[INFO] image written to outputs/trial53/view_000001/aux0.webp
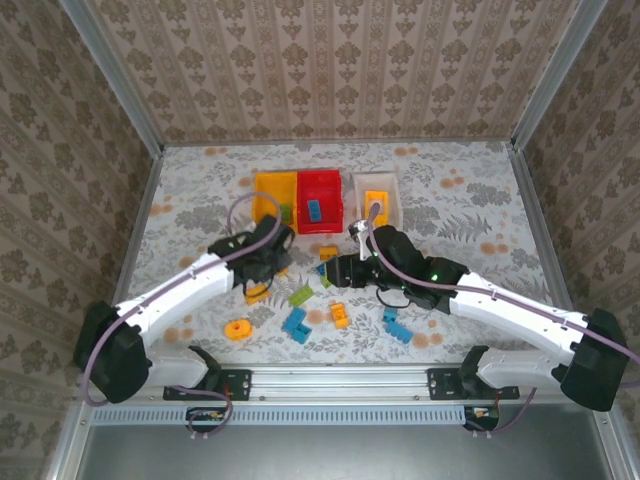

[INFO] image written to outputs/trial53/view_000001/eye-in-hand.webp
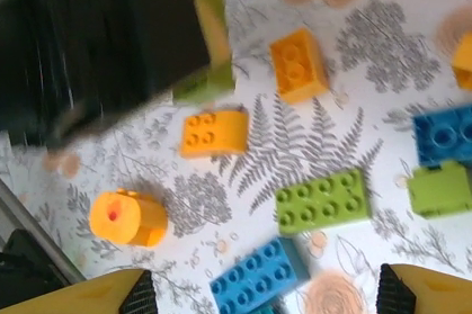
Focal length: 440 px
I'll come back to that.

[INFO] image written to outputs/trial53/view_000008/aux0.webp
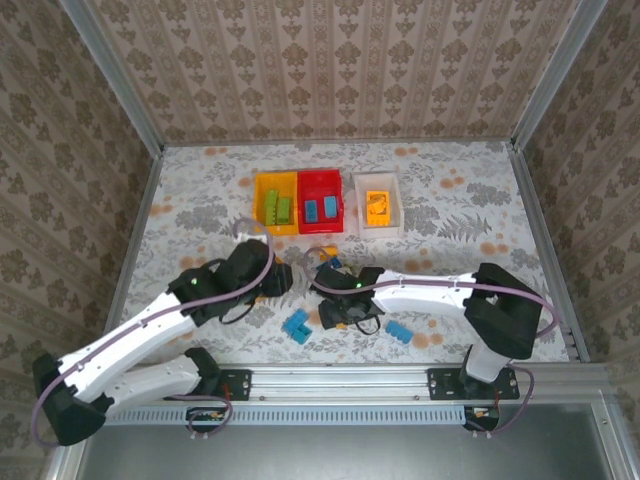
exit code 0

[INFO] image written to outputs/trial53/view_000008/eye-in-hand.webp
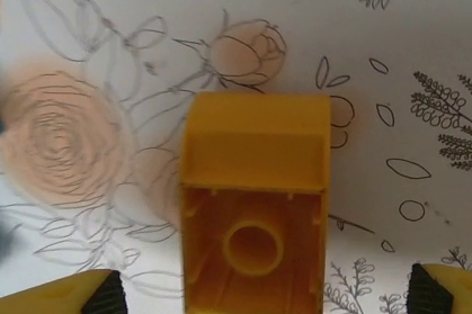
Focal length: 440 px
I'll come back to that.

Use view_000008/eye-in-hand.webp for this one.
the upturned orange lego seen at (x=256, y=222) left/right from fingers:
Left 2 mm
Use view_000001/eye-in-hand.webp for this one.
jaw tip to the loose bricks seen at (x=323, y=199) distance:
201 mm
